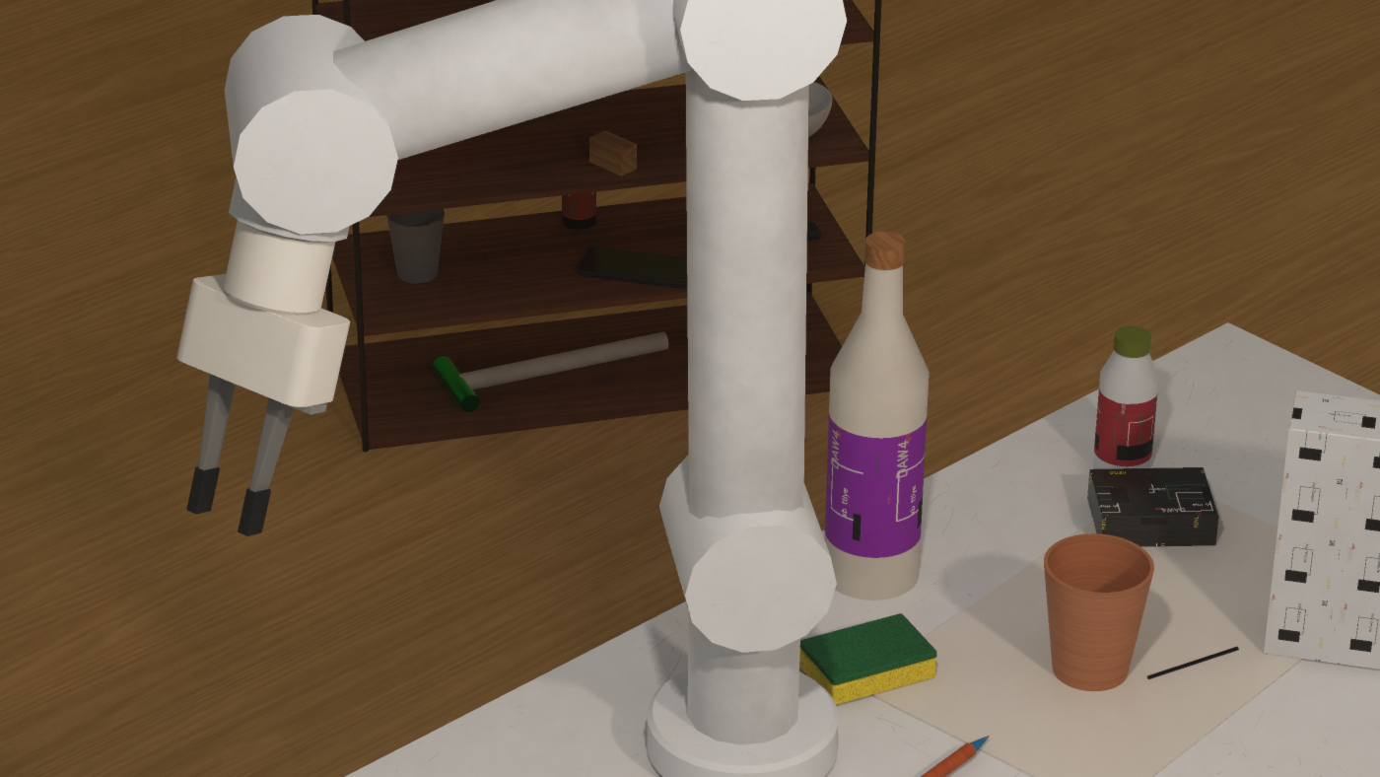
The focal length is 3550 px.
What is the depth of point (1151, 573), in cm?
265.3
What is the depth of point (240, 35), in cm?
572.2
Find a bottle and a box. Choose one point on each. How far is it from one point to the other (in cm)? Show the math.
Bottle: at (1127, 403), depth ≈ 290.9 cm
Box: at (1153, 506), depth ≈ 285.7 cm
Gap in the image plane ≈ 8.4 cm
Depth gap = 290.9 - 285.7 = 5.2 cm
Distance = √(gap in the image plane² + depth gap²) = √(8.4² + 5.2²) = 9.9 cm
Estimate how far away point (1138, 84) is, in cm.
560.1
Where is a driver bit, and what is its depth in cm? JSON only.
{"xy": [1193, 663], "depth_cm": 271.7}
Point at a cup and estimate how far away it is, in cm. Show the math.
Position in the image: (1095, 607)
Edges: (1099, 533), (1099, 690)
Span in the image = 690 - 533 = 157 px
True span ≈ 11.9 cm
Depth = focal length · true span / span in the image = 3550 · 11.9 / 157 = 269.1 cm
